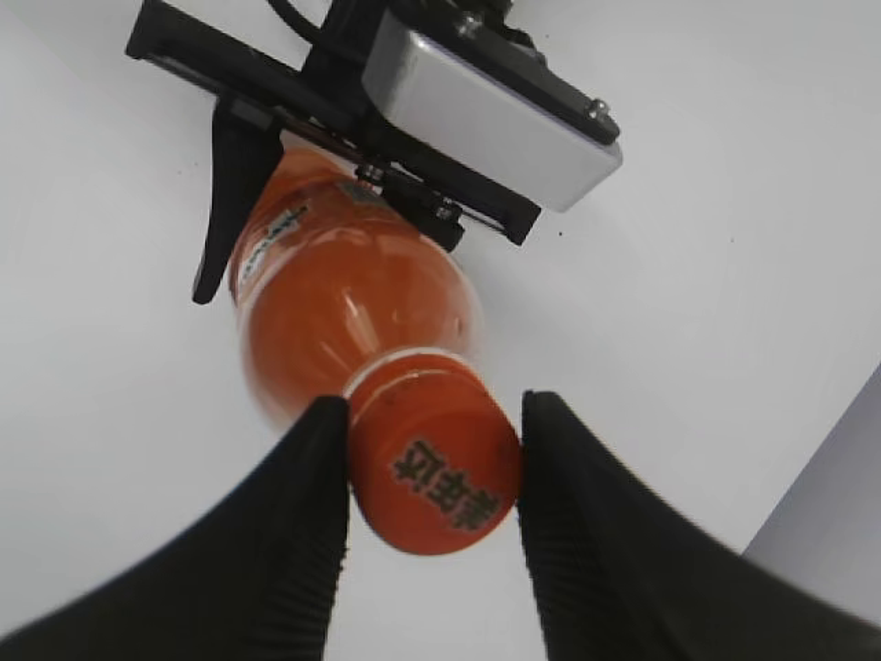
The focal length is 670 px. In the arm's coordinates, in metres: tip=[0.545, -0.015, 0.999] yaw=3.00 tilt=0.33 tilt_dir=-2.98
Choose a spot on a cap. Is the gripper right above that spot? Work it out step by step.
Cap: at (438, 467)
Where the gripper would land: (437, 447)
Gap right in the image ≈ -0.002 m
Gap up in the image ≈ 0.002 m
Image right, in the arm's axes = (cos(yaw), sin(yaw)) = (cos(3.00), sin(3.00)) = (-0.990, 0.141)
Image up, in the arm's axes = (-sin(yaw), cos(yaw)) = (-0.141, -0.990)
Move = gap right × image right + gap up × image up = -0.002 × (-0.990, 0.141) + 0.002 × (-0.141, -0.990) = (0.002, -0.002) m
Target = tip + move = (0.545, -0.015) + (0.002, -0.002) = (0.547, -0.017) m
Length of the move = √(0.002² + (-0.002)²) = 0.003 m
Lined up (within 0.02 m)? 0.003 < 0.02, so yes
